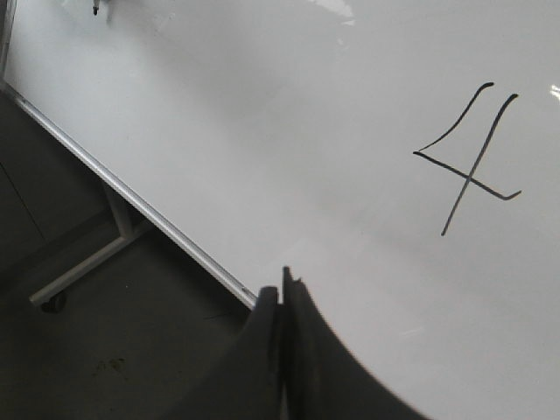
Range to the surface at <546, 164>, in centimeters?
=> 31.7 centimeters
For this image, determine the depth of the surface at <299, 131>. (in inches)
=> 16.8 inches
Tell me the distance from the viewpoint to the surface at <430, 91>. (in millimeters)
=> 355 millimeters
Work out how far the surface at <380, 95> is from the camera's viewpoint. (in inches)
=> 14.9 inches
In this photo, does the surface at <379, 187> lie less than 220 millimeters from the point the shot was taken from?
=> No
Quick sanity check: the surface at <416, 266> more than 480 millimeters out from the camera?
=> No
